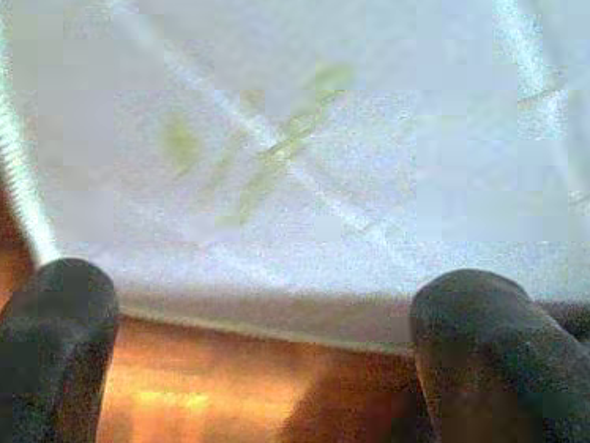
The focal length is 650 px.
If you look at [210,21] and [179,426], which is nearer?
[210,21]

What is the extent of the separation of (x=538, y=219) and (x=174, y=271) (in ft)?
0.866

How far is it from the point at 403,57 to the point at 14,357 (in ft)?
0.529

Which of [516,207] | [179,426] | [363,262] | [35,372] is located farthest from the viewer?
[179,426]

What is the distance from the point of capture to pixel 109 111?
248mm

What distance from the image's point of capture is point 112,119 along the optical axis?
254 mm

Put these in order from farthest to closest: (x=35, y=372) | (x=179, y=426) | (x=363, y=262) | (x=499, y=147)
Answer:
(x=179, y=426) > (x=363, y=262) > (x=499, y=147) > (x=35, y=372)

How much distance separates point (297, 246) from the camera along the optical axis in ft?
1.306

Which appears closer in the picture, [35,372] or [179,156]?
[35,372]

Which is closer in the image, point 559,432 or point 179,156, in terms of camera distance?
point 559,432

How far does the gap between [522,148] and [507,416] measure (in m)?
0.197

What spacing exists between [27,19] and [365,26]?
3.99 inches

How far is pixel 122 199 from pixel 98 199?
15 millimetres

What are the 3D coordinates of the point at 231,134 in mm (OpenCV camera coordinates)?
(-26, -35, 262)

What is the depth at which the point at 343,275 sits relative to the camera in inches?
17.88

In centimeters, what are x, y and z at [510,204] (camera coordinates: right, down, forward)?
(10.0, -0.8, 31.4)

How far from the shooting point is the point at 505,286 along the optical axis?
3.63 inches

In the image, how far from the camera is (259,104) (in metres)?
0.236

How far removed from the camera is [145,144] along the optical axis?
27.5 cm

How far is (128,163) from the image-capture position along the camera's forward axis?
0.295m

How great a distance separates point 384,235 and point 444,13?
0.197 meters

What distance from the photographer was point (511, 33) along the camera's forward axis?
18.8cm

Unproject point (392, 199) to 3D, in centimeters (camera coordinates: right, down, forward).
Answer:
(4.5, -1.0, 31.5)
